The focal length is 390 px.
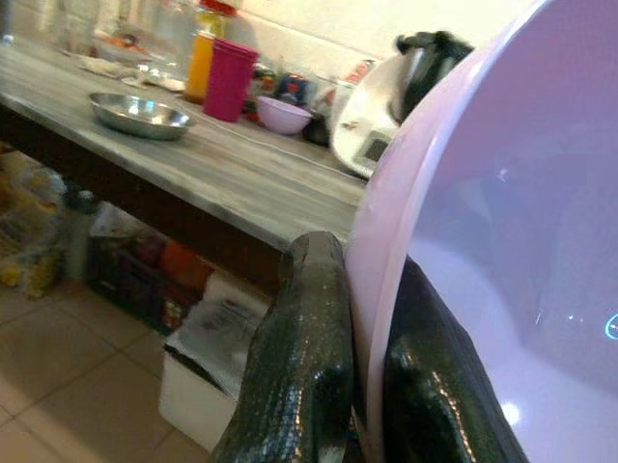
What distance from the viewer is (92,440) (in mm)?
871

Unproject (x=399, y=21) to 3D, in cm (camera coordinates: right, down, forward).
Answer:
(22.6, -51.7, 98.7)

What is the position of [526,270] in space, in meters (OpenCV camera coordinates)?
(0.073, 0.015, 0.132)

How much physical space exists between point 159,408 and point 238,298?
31.9cm

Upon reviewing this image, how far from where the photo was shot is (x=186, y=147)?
1.947ft

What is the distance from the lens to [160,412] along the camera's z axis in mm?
953

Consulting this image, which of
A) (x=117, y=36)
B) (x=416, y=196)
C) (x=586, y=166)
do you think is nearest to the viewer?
(x=416, y=196)

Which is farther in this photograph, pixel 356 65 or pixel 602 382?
pixel 356 65

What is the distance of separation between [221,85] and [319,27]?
0.387m

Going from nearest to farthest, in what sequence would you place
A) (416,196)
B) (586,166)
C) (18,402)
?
(416,196)
(586,166)
(18,402)

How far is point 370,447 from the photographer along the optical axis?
0.211 ft

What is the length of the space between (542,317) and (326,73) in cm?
105.0

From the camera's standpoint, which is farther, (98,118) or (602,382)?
(98,118)

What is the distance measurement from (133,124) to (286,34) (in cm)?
71.2

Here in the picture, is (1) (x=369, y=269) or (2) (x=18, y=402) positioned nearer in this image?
(1) (x=369, y=269)

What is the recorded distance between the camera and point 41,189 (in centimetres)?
107.9

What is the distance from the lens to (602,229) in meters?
0.128

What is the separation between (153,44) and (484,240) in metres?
1.252

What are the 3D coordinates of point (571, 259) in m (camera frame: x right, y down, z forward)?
(0.089, 0.011, 0.132)

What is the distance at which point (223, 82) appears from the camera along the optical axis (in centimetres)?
84.6

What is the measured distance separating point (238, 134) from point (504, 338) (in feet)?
2.394

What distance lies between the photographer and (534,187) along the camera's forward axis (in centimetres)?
12.2

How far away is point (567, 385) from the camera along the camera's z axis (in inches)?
5.23
